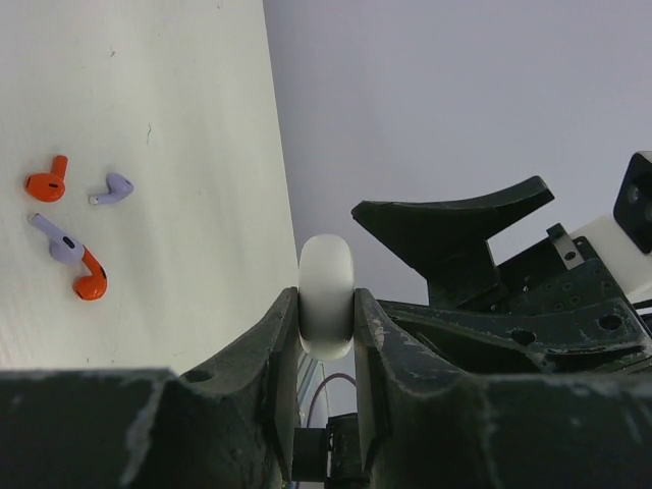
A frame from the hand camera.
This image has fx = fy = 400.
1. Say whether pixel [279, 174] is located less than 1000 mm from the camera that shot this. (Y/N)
Y
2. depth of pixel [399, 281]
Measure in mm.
744 mm
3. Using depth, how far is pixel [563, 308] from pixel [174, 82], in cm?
34.4 cm
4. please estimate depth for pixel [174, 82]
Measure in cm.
34.8 cm
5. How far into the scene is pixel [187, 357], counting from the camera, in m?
0.339 m
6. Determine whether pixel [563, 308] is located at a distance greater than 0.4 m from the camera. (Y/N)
N
